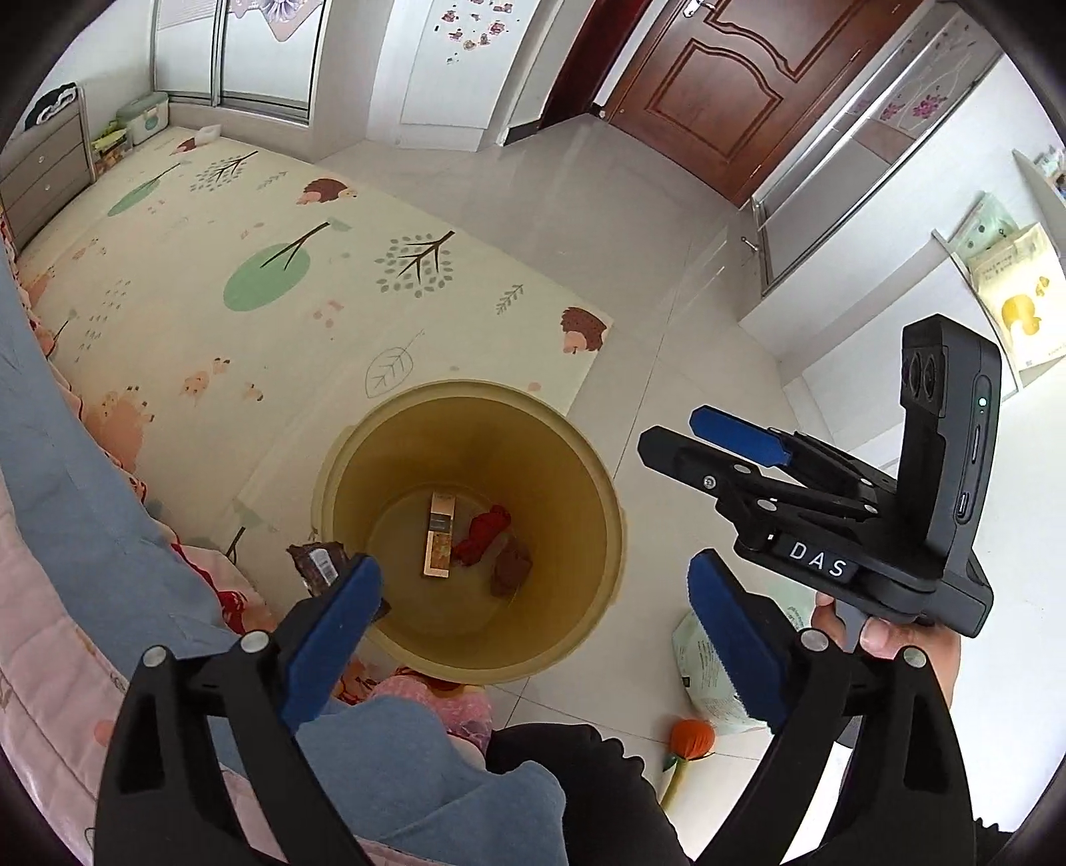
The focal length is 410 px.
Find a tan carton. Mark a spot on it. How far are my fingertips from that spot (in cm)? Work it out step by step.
Where the fingertips would meet: at (534, 552), depth ≈ 13.1 cm
Tan carton: at (440, 537), depth ≈ 54.6 cm
Forward = object depth - fingertip depth = 54.6 - 13.1 = 41.5 cm
Right of the fingertips ≈ -13.0 cm
Down from the fingertips ≈ 9.1 cm
Distance = √(forward² + right² + down²) = √(41.5² + (-13.0)² + 9.1²) = 44.4 cm
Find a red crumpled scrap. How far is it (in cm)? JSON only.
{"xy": [484, 533], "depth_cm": 56.6}
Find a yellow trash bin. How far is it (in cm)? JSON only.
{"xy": [603, 480], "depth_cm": 41.3}
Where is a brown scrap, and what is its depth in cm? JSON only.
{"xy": [512, 567], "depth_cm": 55.3}
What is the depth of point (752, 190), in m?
1.672
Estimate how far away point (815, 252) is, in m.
0.868
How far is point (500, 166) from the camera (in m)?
1.099
